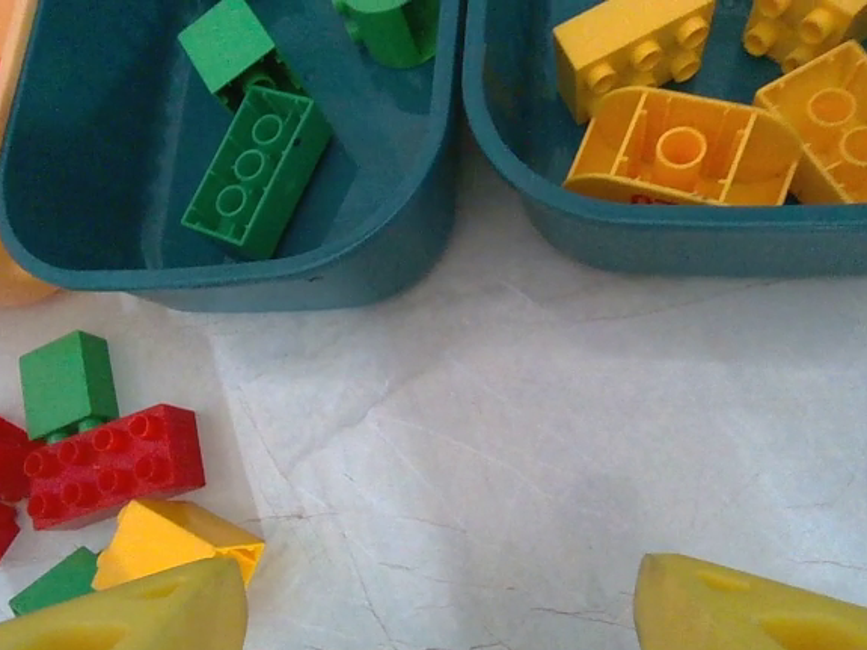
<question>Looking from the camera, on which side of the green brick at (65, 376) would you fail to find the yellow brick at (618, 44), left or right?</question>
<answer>Left.</answer>
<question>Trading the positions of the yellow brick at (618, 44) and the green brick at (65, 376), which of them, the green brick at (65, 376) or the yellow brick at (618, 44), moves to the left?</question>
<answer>The yellow brick.</answer>
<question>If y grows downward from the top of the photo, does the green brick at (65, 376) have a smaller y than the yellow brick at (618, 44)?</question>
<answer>No.</answer>
